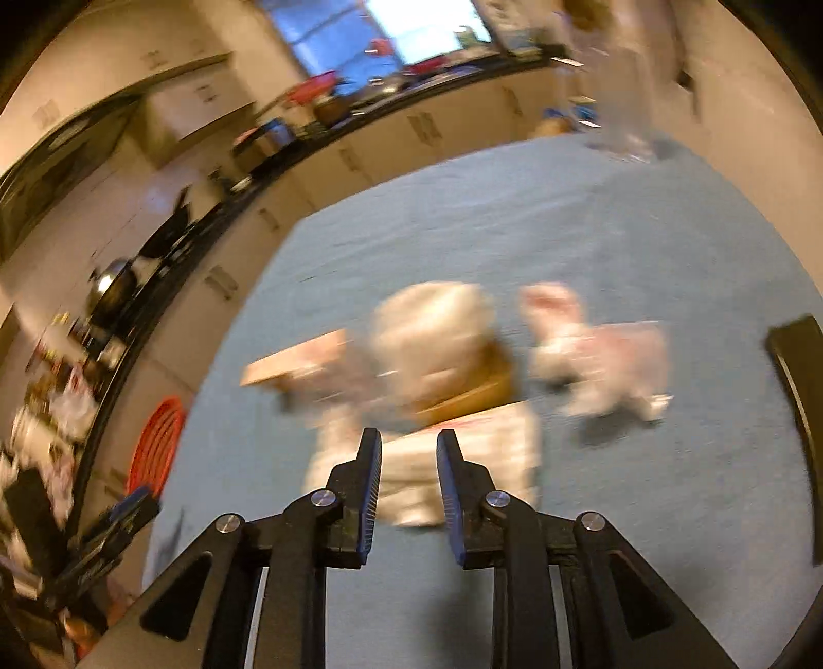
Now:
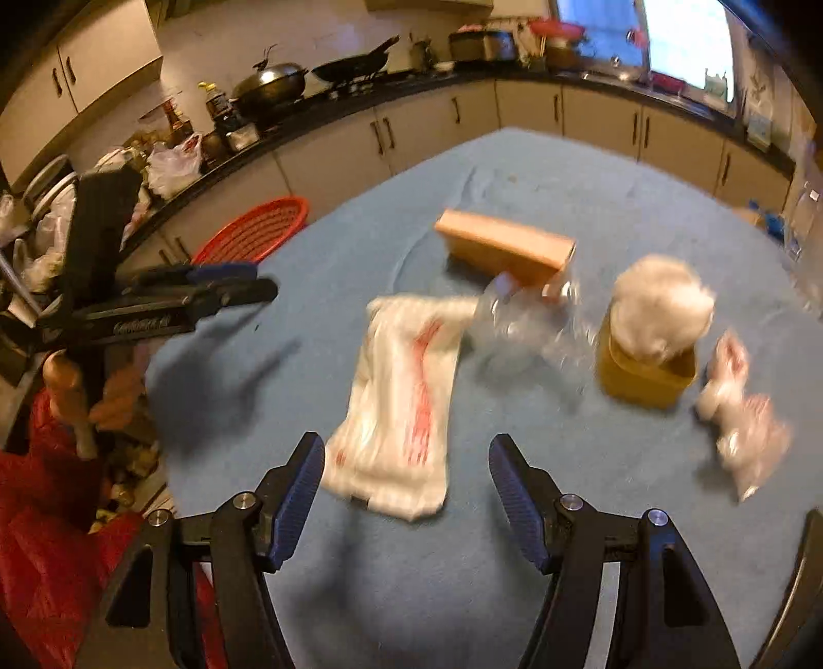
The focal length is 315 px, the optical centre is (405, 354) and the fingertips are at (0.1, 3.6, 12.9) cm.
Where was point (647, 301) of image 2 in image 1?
[398, 349]
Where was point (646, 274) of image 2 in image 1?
[392, 319]
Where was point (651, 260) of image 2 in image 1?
[394, 298]
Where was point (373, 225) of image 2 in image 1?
[226, 395]
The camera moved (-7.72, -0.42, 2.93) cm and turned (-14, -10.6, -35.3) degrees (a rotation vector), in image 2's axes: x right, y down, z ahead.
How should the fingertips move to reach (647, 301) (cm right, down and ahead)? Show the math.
Match in image 1: (398, 349)
Lens distortion: too large to triangulate
Depth by eye: about 11.2 cm
Right of the camera: about 11.2 cm
Down from the camera: about -2.5 cm
Offset = (right, down, depth) - fingertips = (11.2, -2.5, 11.2) - (0.1, 3.6, 12.9) = (11.1, -6.1, -1.7) cm
If I closed now, would that point be between the fingertips? no
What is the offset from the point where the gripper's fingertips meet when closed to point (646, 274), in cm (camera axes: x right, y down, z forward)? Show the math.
Match in image 1: (392, 319)
Lens distortion: too large to triangulate
Depth by eye: about 11.5 cm
Right of the camera: about 11.6 cm
Down from the camera: about -3.9 cm
Offset = (right, down, depth) - fingertips = (11.6, -3.9, 11.5) - (0.1, 3.6, 12.9) = (11.5, -7.5, -1.4) cm
If I closed now, would that point be between the fingertips? no
